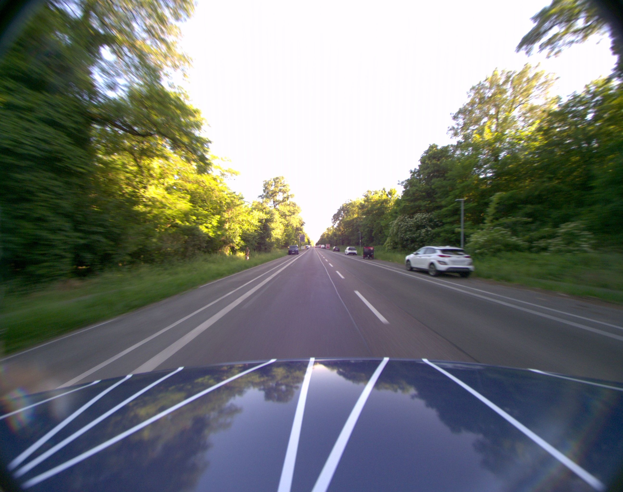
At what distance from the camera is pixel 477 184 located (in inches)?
889

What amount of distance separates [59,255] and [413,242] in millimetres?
30314

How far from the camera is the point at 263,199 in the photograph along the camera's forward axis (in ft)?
228

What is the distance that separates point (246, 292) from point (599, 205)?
2197 cm

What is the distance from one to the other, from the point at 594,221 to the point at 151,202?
89.5 feet

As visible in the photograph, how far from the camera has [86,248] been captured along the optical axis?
1031cm

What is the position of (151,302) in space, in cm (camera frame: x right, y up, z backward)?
(-516, -171, -699)

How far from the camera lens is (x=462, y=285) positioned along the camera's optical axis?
31.2 ft

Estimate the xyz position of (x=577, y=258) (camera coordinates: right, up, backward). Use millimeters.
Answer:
(15063, -551, -12439)

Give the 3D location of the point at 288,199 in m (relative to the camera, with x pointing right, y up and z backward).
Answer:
(-8.18, 16.60, -74.17)

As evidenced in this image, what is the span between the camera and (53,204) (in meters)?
8.28

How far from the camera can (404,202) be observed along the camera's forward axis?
27887 mm

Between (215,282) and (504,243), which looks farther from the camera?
(504,243)

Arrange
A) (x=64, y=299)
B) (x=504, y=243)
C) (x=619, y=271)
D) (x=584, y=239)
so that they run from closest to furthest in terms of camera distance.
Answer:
(x=64, y=299) < (x=619, y=271) < (x=584, y=239) < (x=504, y=243)

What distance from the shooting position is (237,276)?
13370 millimetres

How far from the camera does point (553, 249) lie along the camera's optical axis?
13.9 metres

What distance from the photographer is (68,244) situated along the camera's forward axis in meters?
8.75

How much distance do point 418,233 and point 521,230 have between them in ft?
29.7

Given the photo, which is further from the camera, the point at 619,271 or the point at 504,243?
the point at 504,243

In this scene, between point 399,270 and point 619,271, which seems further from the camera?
point 399,270

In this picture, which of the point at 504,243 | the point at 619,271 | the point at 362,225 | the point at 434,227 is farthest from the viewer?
the point at 362,225

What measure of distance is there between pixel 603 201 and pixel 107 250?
29.0 metres

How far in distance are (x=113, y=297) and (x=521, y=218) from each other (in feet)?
90.7
